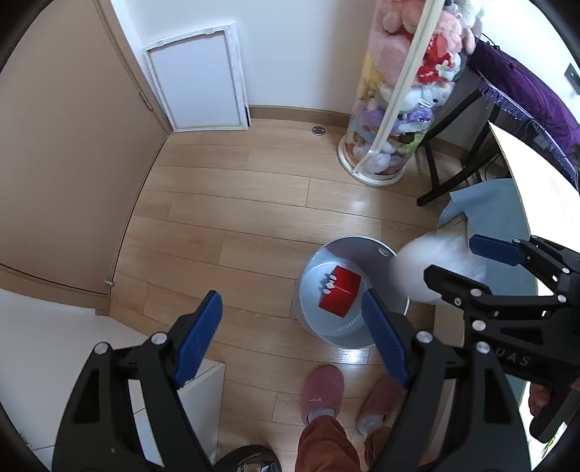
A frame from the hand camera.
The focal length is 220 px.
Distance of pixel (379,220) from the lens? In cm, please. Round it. 73
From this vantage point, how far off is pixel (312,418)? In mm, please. 464
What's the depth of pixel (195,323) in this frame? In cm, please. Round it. 8
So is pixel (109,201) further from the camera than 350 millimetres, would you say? yes
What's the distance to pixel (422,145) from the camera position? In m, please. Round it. 0.78
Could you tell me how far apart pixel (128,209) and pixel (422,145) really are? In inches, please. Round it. 50
